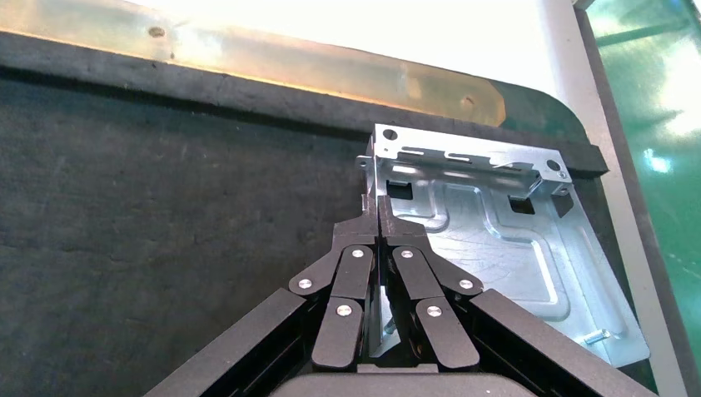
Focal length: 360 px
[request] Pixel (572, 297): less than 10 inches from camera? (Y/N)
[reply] Y
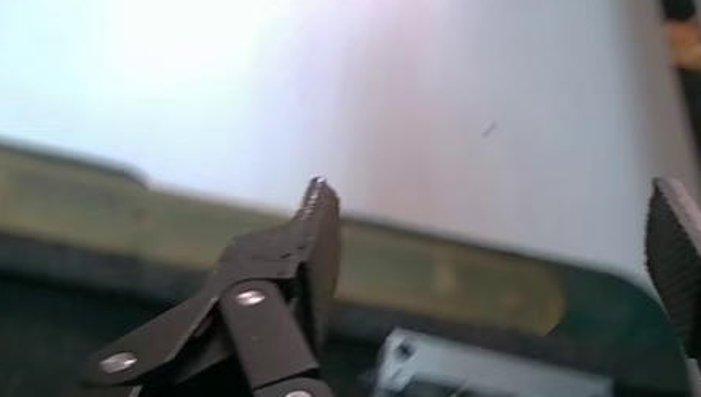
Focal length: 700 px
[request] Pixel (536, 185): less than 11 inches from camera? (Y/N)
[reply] N
